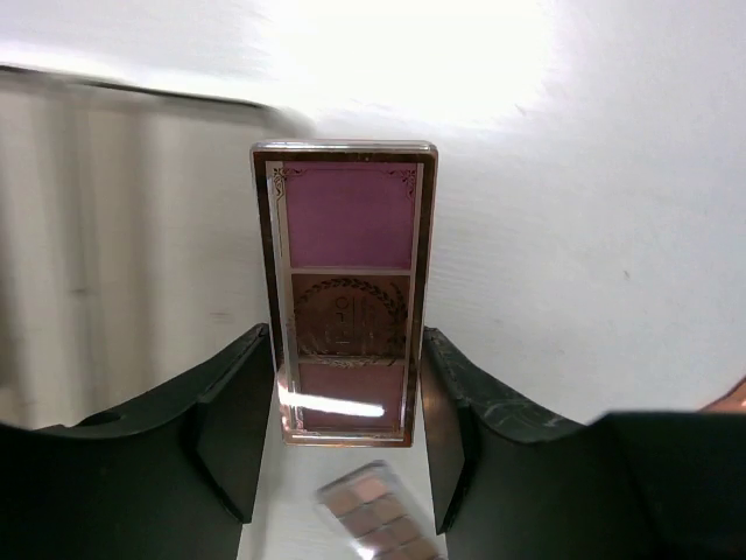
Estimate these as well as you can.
Where would the pink compact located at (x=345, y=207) be in the camera's coordinate system (x right, y up, z backward)? Give x, y, z in millimetres.
[-5, 20, -116]
Please provide the camera-relative position of the brown eyeshadow palette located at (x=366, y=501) as an (x, y, z) triple in millimetres, using the convention x right, y up, z backward.
[2, -138, -290]
